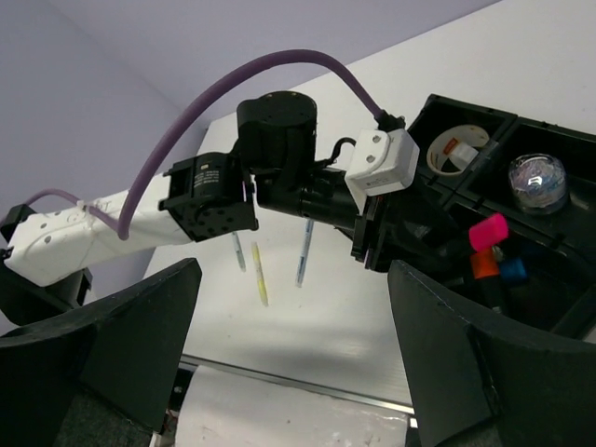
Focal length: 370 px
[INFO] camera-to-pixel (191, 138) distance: 1192 mm.
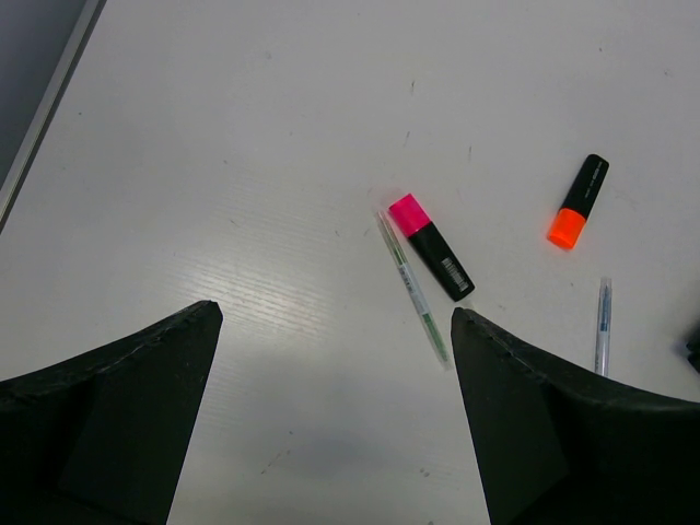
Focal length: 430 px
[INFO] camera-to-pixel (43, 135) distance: 364 mm.
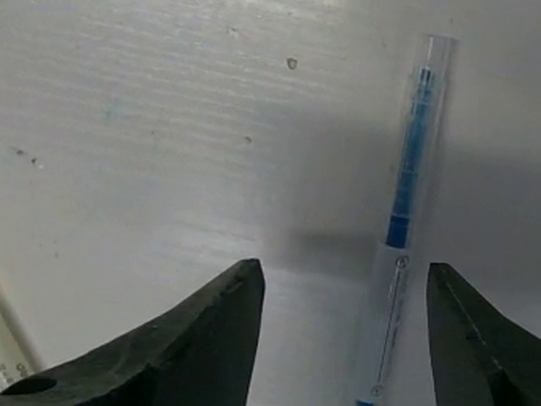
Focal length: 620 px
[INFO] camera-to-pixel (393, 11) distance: 145 mm.
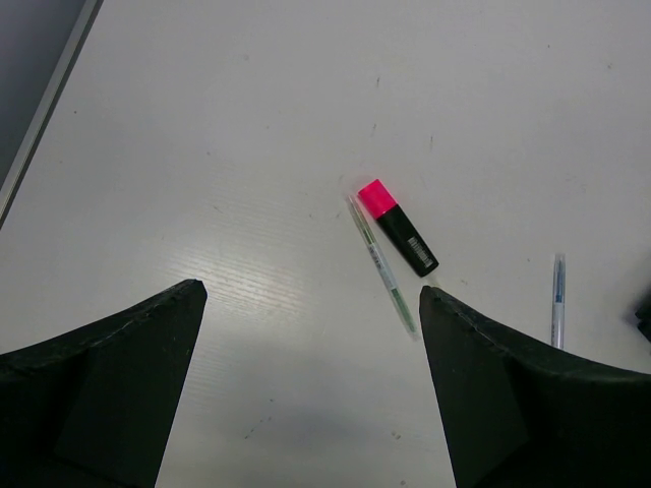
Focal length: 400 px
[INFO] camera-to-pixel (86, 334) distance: 91 mm.
